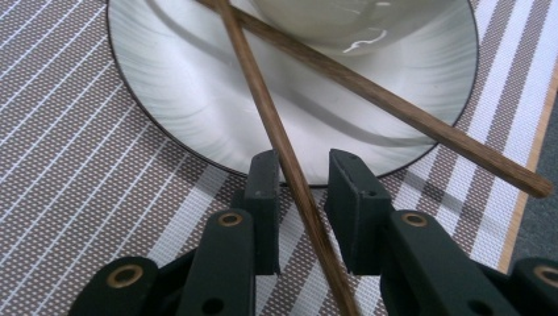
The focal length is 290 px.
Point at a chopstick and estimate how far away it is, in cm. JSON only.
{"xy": [512, 173], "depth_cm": 11.5}
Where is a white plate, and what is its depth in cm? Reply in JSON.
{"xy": [171, 45], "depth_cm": 14.8}
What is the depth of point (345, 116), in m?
0.149
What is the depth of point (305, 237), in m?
0.138
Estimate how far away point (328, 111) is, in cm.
15.0
